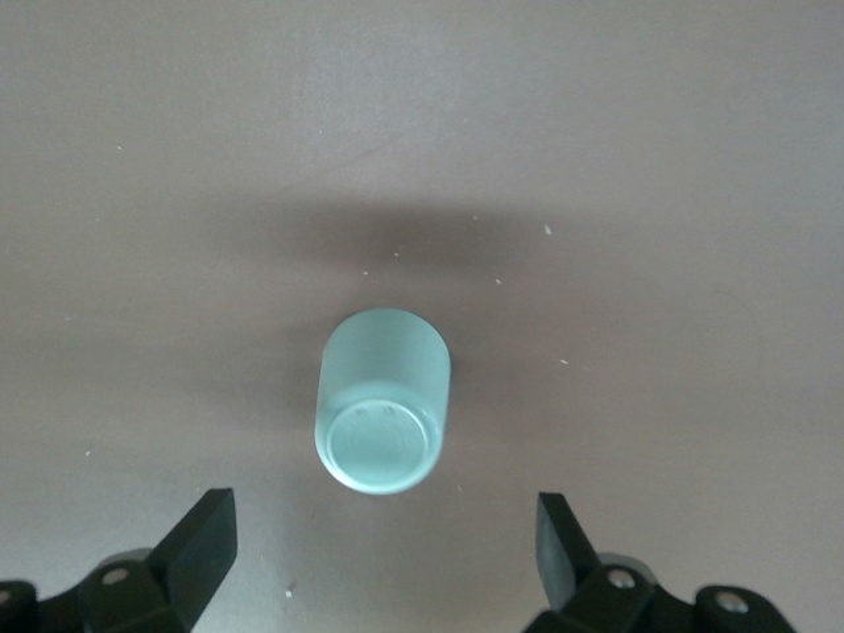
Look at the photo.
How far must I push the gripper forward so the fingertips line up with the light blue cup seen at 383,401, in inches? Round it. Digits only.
2
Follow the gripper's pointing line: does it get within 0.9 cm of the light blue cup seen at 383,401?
No
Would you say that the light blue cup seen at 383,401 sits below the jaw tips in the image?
No
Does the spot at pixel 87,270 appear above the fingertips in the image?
Yes
